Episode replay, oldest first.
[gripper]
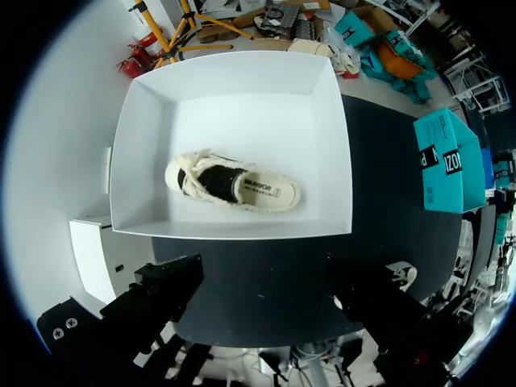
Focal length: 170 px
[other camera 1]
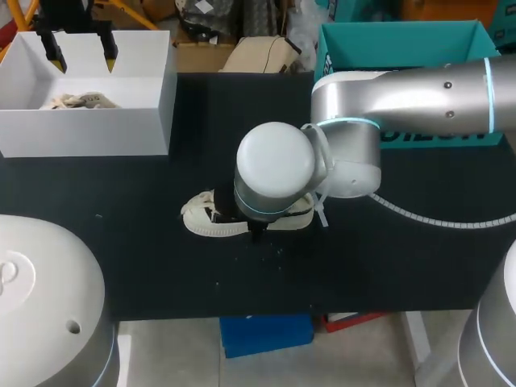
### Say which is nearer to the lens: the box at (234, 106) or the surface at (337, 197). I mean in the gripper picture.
the surface at (337, 197)

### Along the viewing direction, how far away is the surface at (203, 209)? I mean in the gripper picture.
34.2 cm

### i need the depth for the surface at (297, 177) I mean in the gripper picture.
34.3 cm

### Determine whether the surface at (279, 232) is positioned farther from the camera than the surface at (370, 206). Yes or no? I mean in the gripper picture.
no

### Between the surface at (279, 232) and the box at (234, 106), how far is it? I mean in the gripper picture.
29.0 cm

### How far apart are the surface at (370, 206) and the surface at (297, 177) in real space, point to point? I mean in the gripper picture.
19.5 cm

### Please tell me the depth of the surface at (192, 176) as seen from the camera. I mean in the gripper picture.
26.1 cm

